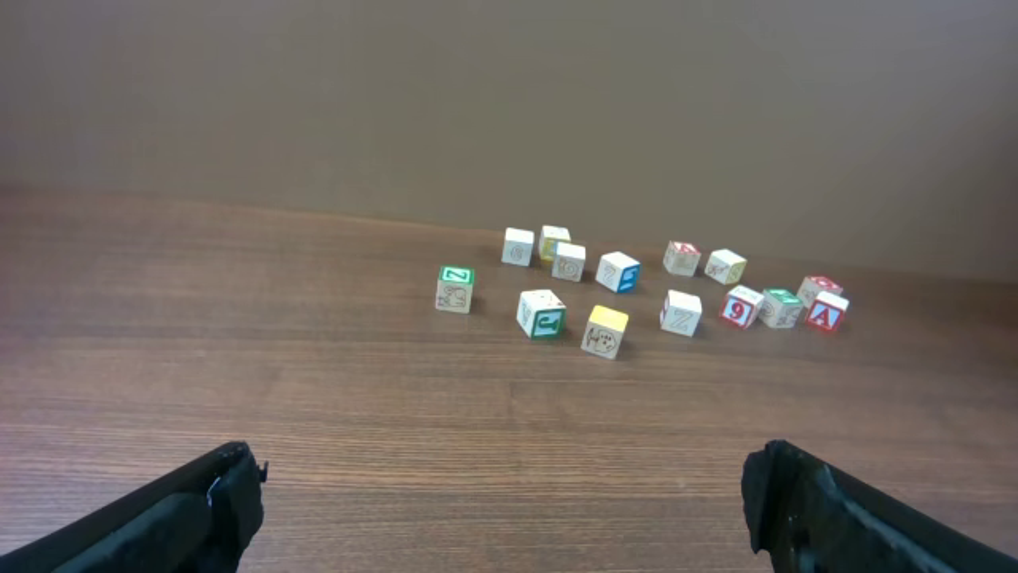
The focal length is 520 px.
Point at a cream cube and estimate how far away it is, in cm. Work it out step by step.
Pixel: (679, 312)
Edges: (675, 331), (686, 293)
Size in pixels = sqrt((686 - 675)^2 + (331 - 293)^2) = 40 px
Real size ≈ 3.7 cm
Depth = focal length * real size / size in pixels = 520 * 3.7 / 40 = 48.1 cm
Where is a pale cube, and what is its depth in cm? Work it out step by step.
Pixel: (454, 295)
Edges: (451, 311), (457, 267)
Size in pixels = sqrt((457 - 451)^2 + (311 - 267)^2) = 44 px
Real size ≈ 3.9 cm
Depth = focal length * real size / size in pixels = 520 * 3.9 / 44 = 46.1 cm
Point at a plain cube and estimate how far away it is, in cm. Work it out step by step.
Pixel: (606, 325)
Edges: (596, 355), (611, 310)
Size in pixels = sqrt((611 - 596)^2 + (355 - 310)^2) = 47 px
Real size ≈ 4.0 cm
Depth = focal length * real size / size in pixels = 520 * 4.0 / 47 = 44.3 cm
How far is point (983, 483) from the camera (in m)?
0.371
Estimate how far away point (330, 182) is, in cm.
58.3
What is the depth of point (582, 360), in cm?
42.6
